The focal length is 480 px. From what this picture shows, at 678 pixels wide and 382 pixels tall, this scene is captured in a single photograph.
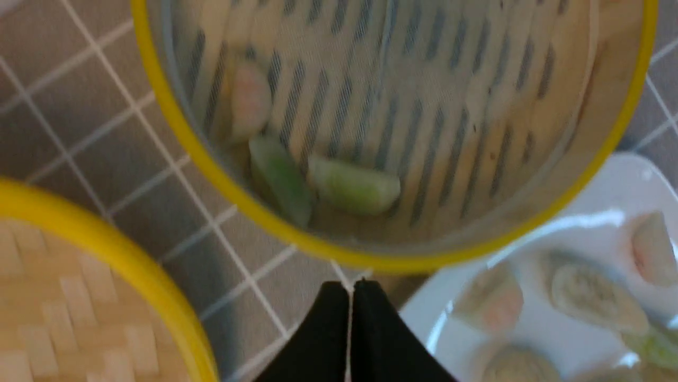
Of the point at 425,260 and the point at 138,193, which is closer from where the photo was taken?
the point at 425,260

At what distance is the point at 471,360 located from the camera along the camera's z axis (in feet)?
0.949

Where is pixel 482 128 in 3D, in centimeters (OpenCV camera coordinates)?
(8.3, -4.0, 28.1)

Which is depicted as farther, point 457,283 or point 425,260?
point 457,283

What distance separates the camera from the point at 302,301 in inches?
11.57

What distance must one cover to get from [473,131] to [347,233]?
95 millimetres

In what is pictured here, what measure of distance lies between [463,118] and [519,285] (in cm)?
10.7

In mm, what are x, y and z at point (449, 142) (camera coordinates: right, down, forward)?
(64, -32, 281)

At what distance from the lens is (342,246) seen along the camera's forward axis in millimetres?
235

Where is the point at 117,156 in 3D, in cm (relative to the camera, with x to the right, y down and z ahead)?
(-13.3, -2.4, 28.6)

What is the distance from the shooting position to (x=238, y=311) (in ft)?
0.951

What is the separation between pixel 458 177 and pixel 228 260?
146 millimetres

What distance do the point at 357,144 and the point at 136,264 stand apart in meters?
0.136

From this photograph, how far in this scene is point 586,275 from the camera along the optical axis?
29.5 cm

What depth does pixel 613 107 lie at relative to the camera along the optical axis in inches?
10.12

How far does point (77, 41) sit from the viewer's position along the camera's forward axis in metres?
0.287

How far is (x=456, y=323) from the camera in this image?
0.289 metres

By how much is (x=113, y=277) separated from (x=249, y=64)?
0.139m

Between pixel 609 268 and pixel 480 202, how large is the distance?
10.4 cm

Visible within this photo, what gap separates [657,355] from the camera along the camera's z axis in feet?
0.941

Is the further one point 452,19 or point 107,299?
point 452,19
